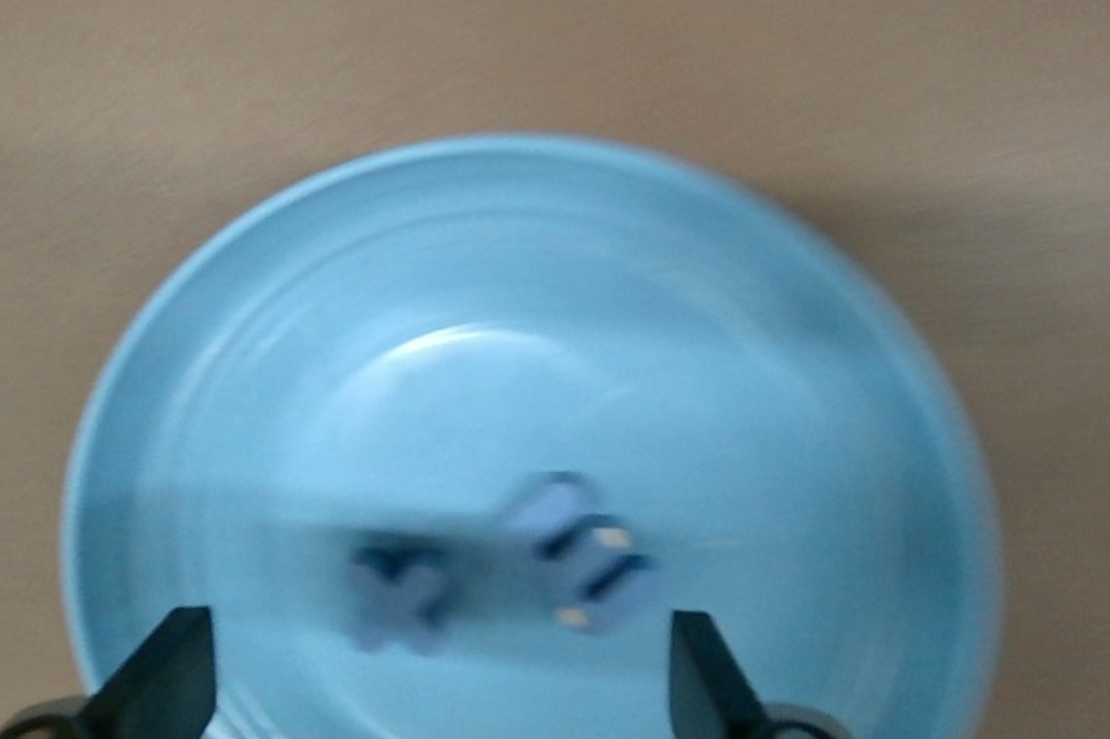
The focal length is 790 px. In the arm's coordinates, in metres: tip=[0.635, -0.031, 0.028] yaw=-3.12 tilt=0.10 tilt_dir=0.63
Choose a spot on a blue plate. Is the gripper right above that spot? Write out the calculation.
Blue plate: pixel (446, 320)
Going straight down, the gripper lands at: (458, 595)
Offset right in the picture: about -0.001 m
Offset up in the picture: about 0.068 m
Picture right, in the arm's axes = (cos(yaw), sin(yaw)) = (cos(-3.12), sin(-3.12)) = (-1.000, -0.022)
Picture up, in the arm's axes = (-sin(yaw), cos(yaw)) = (0.022, -1.000)
Move = offset right * picture right + offset up * picture up = -0.001 * (-1.000, -0.022) + 0.068 * (0.022, -1.000) = (0.002, -0.068) m
Target = tip + move = (0.635, -0.031) + (0.002, -0.068) = (0.637, -0.099) m
Length of the move = sqrt(0.002^2 + (-0.068)^2) = 0.068 m
Lined up (within 0.02 m)? 0.068 >= 0.02, so no
